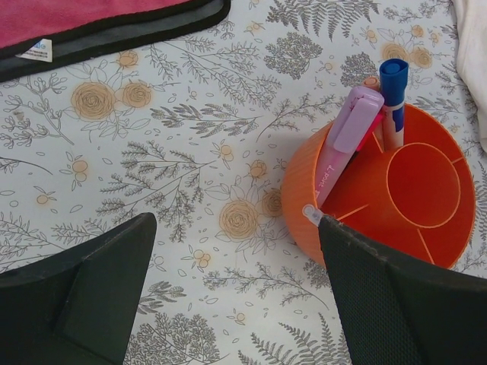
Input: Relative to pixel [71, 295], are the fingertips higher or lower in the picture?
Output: Higher.
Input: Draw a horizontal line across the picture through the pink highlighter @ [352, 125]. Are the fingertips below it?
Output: Yes.
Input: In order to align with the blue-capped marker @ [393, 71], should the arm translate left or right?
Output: Right.
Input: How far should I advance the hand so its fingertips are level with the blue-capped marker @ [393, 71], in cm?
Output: 9.6 cm.
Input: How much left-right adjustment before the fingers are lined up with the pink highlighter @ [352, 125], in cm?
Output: Right by 8.1 cm.
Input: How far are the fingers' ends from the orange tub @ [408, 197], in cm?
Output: 17.5 cm.
